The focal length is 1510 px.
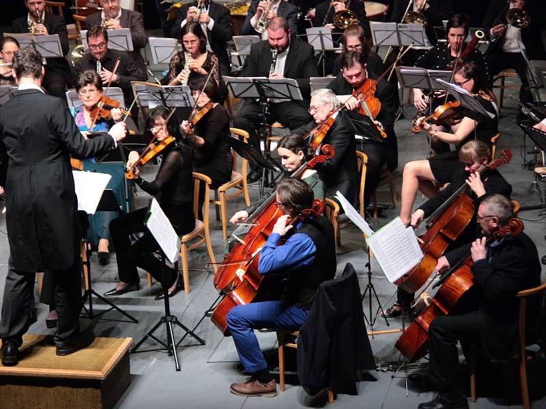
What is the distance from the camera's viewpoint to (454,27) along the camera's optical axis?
44.9 ft

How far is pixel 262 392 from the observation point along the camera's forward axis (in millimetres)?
8133

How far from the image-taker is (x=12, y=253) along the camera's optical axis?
7875 millimetres

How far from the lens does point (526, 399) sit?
7664 mm

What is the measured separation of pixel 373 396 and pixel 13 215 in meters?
2.13

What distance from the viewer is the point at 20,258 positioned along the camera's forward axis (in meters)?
7.82

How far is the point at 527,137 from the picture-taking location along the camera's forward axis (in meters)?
15.7

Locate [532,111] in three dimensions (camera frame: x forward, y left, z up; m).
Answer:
(11.30, -1.94, 0.70)

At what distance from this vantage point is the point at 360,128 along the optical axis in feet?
36.2

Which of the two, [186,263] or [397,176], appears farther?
[397,176]

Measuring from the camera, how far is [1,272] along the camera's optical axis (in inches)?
445

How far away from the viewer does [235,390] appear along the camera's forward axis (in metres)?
8.22

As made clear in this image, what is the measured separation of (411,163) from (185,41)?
150 inches

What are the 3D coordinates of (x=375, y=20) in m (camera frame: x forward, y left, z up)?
(18.73, -1.27, 2.29)

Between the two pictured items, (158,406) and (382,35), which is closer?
(158,406)

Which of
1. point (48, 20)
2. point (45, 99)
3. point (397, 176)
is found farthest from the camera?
point (48, 20)

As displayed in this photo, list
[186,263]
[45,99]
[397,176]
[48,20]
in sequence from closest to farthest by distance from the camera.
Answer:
[45,99] → [186,263] → [397,176] → [48,20]

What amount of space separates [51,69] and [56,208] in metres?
8.86

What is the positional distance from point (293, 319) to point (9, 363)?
1.52m

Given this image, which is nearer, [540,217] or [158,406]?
[158,406]

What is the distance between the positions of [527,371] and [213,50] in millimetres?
8707

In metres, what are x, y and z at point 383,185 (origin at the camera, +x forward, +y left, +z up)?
(13.95, -1.02, 0.18)

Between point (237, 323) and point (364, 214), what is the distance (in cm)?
393
